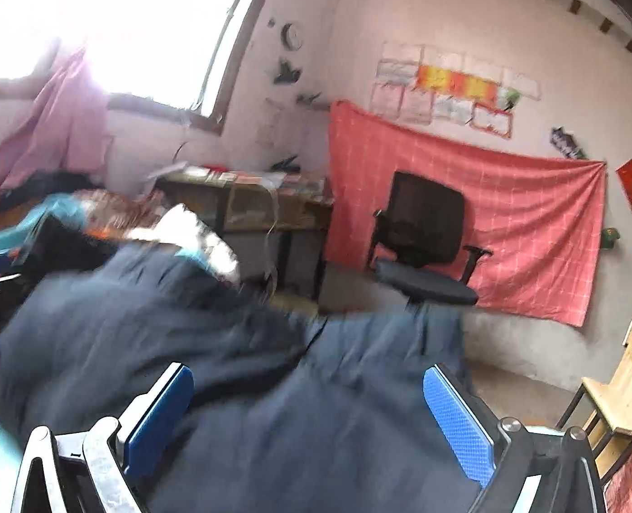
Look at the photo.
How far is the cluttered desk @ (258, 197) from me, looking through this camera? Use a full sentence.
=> In camera coordinates, the cluttered desk @ (258, 197) has a depth of 0.95 m.
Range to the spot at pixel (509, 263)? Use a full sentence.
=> Seen from the camera, the spot at pixel (509, 263) lies at a depth of 1.31 m.
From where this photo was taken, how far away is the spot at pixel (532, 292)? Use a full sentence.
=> The spot at pixel (532, 292) sits 1.26 m from the camera.
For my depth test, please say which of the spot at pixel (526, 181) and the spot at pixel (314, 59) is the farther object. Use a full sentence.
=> Between the spot at pixel (526, 181) and the spot at pixel (314, 59), the one lying at greater depth is the spot at pixel (314, 59).
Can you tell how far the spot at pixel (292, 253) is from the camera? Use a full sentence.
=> The distance from the camera to the spot at pixel (292, 253) comes out to 1.91 m.
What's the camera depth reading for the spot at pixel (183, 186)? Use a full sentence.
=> Along the camera's viewing axis, the spot at pixel (183, 186) is 0.82 m out.
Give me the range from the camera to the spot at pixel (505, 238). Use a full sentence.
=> The distance from the camera to the spot at pixel (505, 238) comes out to 1.31 m.
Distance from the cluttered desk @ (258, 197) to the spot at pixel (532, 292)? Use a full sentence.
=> The estimated distance from the cluttered desk @ (258, 197) to the spot at pixel (532, 292) is 1.54 m.
